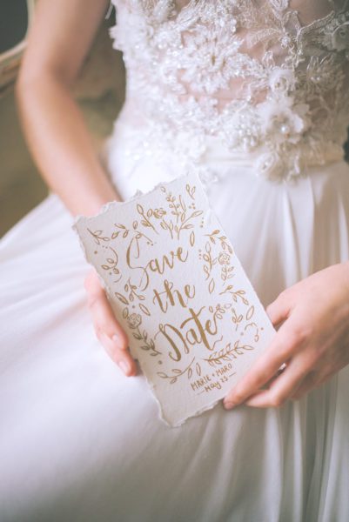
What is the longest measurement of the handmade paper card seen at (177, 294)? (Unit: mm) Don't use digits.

One hundred seventy millimetres

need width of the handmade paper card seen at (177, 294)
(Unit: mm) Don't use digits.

One hundred three millimetres

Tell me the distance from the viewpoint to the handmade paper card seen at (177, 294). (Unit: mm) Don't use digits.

Five hundred millimetres

